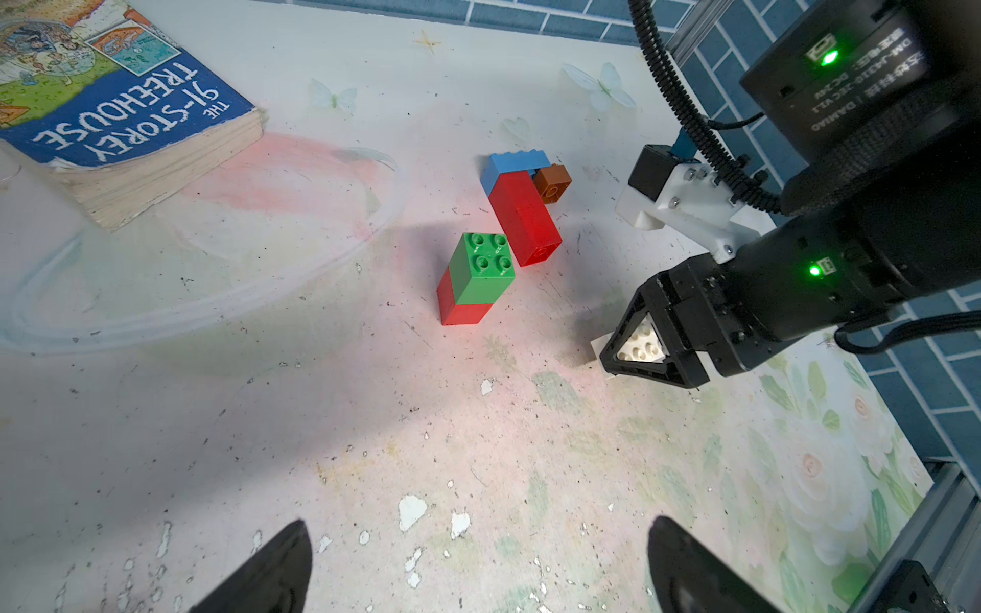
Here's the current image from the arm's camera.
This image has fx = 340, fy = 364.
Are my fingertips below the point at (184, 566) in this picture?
No
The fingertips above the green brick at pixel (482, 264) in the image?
No
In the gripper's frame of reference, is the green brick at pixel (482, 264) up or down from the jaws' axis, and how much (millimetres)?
21 millimetres up
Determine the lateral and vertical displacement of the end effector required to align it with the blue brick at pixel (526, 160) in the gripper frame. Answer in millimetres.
46 millimetres right; 73 millimetres up
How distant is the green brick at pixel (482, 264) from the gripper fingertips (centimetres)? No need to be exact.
Roughly 15 centimetres
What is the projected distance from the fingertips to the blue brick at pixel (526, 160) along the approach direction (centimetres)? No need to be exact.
Roughly 30 centimetres
